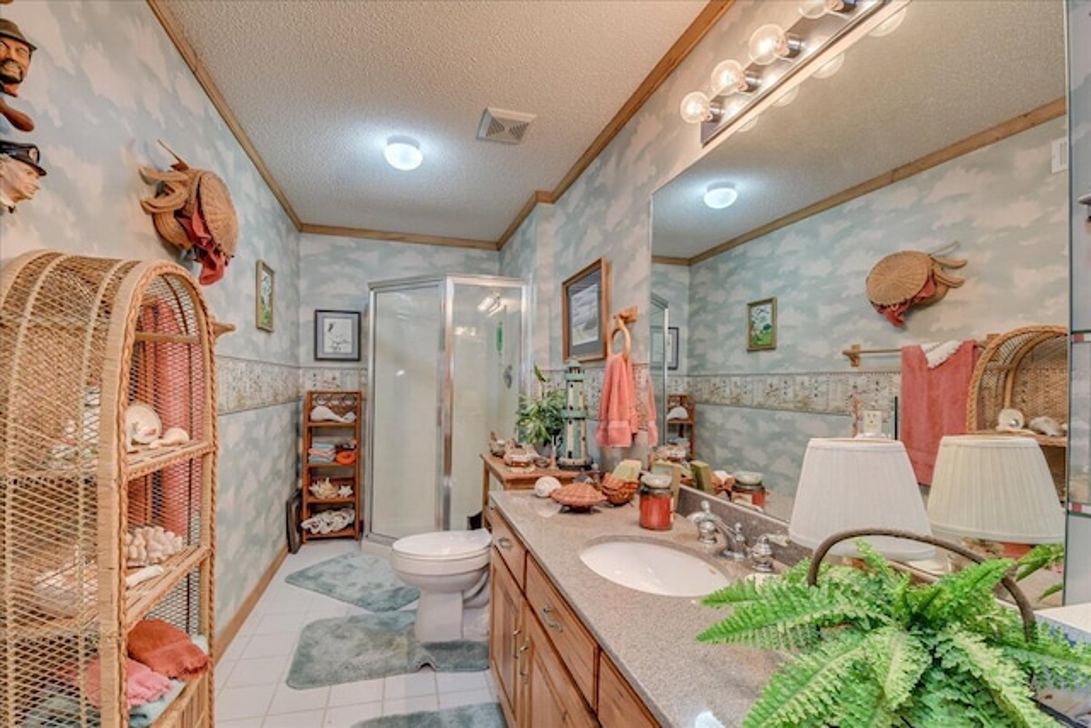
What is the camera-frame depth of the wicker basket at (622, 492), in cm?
183.2
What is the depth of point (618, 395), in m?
2.04
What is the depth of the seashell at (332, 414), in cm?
384.6
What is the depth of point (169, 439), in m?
1.27
